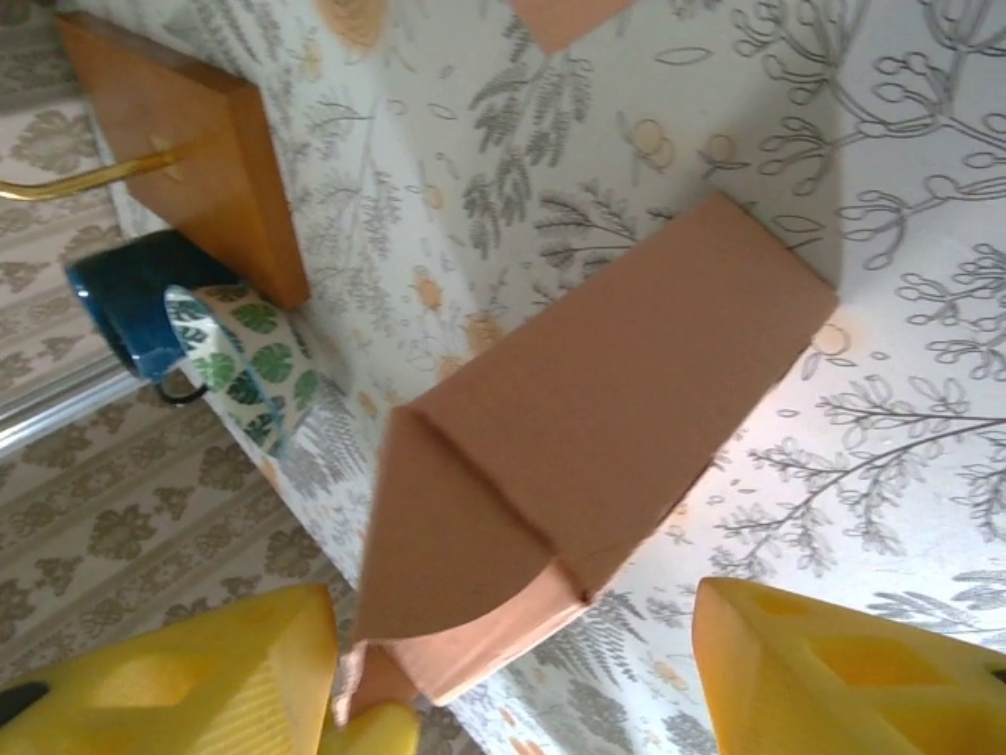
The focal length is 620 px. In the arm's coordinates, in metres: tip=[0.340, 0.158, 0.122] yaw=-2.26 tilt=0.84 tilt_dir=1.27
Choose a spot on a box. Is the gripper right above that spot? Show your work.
Box: pixel (613, 427)
Where the gripper would land: (544, 583)
Offset right in the image ≈ -0.007 m, ignoring height (the point only appears right of the landing spot because of the viewpoint)
Offset up in the image ≈ 0.012 m
Image right, in the arm's axes = (cos(yaw), sin(yaw)) = (cos(-2.26), sin(-2.26)) = (-0.636, -0.772)
Image up, in the arm's axes = (-sin(yaw), cos(yaw)) = (0.772, -0.636)
Move = offset right * image right + offset up * image up = -0.007 * (-0.636, -0.772) + 0.012 * (0.772, -0.636) = (0.014, -0.002) m
Goal = tip + move = (0.340, 0.158) + (0.014, -0.002) = (0.354, 0.156) m
Length of the move = sqrt(0.014^2 + (-0.002)^2) = 0.014 m
Lined up (within 0.02 m)? 0.014 < 0.02, so yes
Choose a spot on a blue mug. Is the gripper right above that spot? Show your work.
Blue mug: pixel (134, 301)
Where the gripper would land: (544, 583)
Offset right in the image ≈ -0.362 m
Offset up in the image ≈ -0.126 m, ignoring height (the point only appears above the landing spot because of the viewpoint)
Image right, in the arm's axes = (cos(yaw), sin(yaw)) = (cos(-2.26), sin(-2.26)) = (-0.636, -0.772)
Image up, in the arm's axes = (-sin(yaw), cos(yaw)) = (0.772, -0.636)
Move = offset right * image right + offset up * image up = -0.362 * (-0.636, -0.772) + (-0.126) * (0.772, -0.636) = (0.133, 0.360) m
Goal = tip + move = (0.340, 0.158) + (0.133, 0.360) = (0.473, 0.518) m
Length of the move = sqrt(0.133^2 + 0.360^2) = 0.384 m
Lined up (within 0.02 m)? 0.384 >= 0.02, so no
